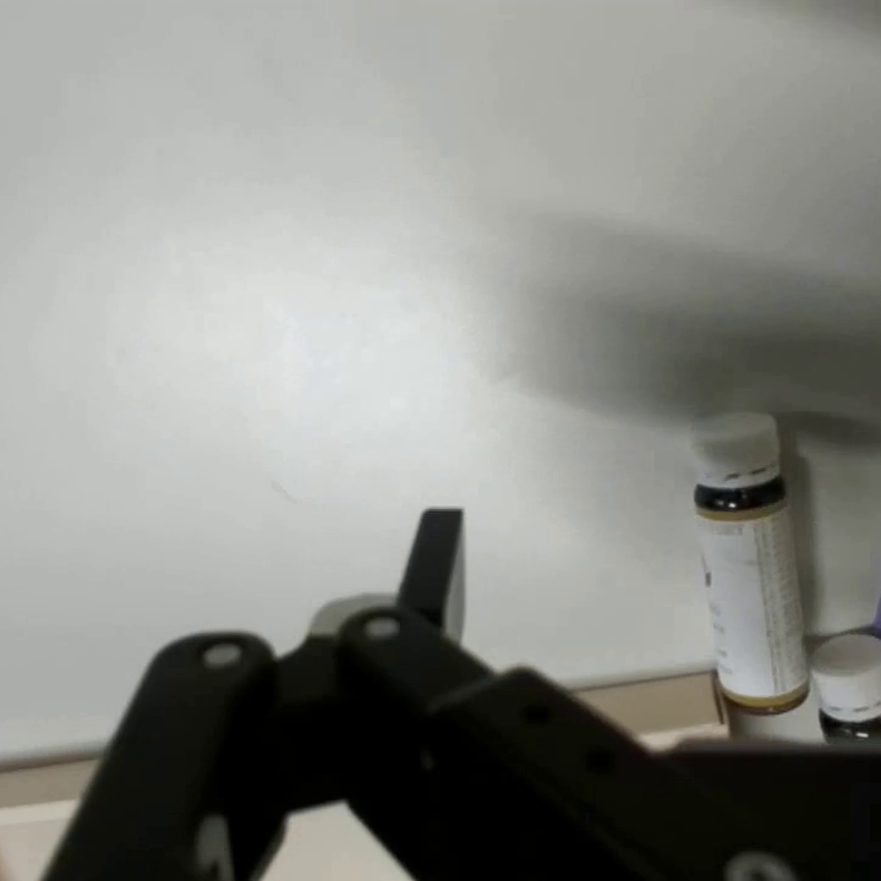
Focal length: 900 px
Operator: Quick question, how long is the bottle near (740,491) in m? No need to be exact. Number only.
Robot: 0.08
